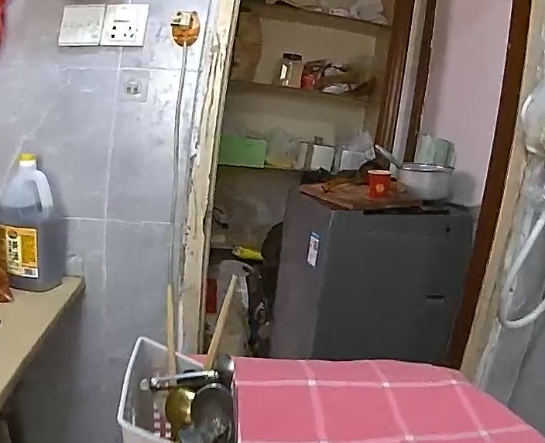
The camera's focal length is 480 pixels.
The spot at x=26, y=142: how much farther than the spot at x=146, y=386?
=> Compared with the spot at x=146, y=386, the spot at x=26, y=142 is farther from the lens by 52.6 centimeters.
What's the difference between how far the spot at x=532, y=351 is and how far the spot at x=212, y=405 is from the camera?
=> The spot at x=532, y=351 is farther from the camera than the spot at x=212, y=405 by 72.0 centimeters.
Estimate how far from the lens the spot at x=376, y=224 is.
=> The spot at x=376, y=224 lies at roughly 136.0 centimeters from the camera.
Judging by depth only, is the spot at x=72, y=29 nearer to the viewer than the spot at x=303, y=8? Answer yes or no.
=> yes
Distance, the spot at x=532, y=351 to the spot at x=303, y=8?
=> Taking depth into account, the spot at x=532, y=351 and the spot at x=303, y=8 are 176.9 centimeters apart.
